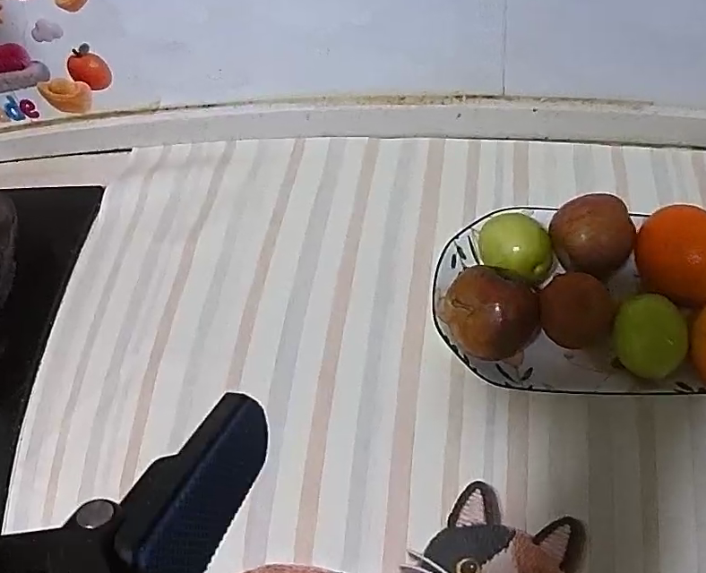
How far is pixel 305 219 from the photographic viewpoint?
49.9cm

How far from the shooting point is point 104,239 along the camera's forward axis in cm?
53.9

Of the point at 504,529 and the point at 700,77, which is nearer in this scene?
the point at 504,529

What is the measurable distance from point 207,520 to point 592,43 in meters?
0.45

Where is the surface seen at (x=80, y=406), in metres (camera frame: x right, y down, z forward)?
(-0.252, 0.110, 0.449)

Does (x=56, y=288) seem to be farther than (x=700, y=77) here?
Yes

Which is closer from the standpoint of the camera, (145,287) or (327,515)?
(327,515)

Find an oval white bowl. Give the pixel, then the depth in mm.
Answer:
(510,373), 372 mm

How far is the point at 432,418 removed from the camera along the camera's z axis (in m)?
0.39

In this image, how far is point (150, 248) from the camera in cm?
52.0

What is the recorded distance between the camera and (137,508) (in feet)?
0.27

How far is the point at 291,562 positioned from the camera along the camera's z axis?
354mm

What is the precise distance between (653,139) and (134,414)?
53.8 centimetres

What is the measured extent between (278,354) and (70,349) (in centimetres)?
22.0

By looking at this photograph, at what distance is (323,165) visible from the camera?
52.7cm

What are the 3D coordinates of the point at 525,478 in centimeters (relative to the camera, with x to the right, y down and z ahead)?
(11.3, 13.5, 35.0)

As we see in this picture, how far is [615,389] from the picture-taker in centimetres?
34.2

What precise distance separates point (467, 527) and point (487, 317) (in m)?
0.14
